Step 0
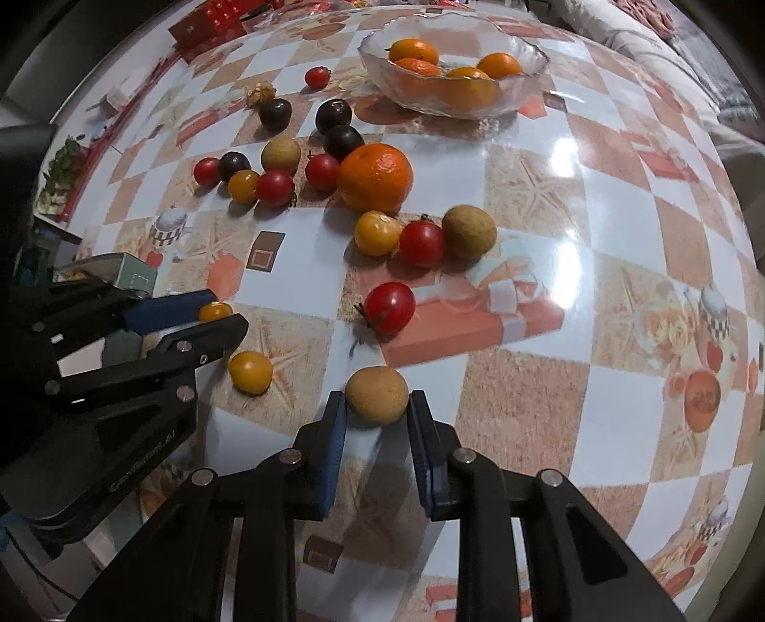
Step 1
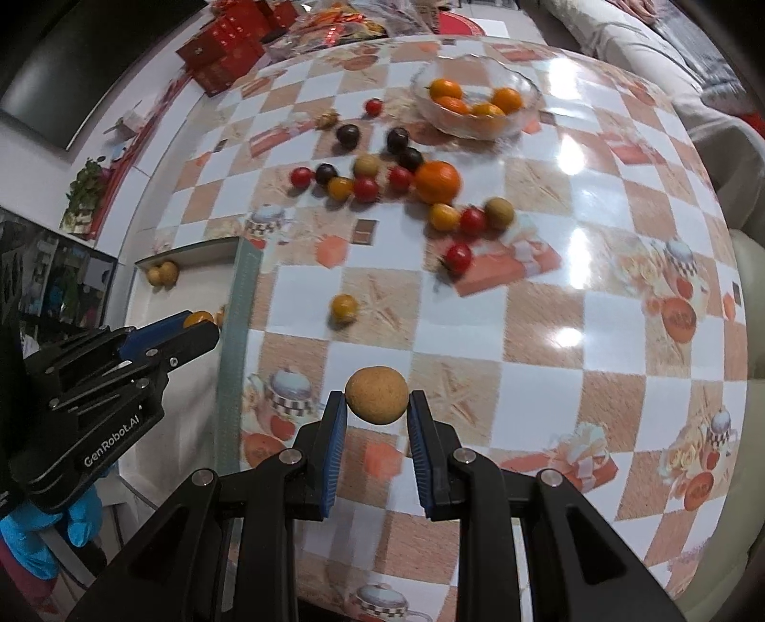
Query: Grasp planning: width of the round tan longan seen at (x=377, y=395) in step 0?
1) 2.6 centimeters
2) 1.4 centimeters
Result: 1
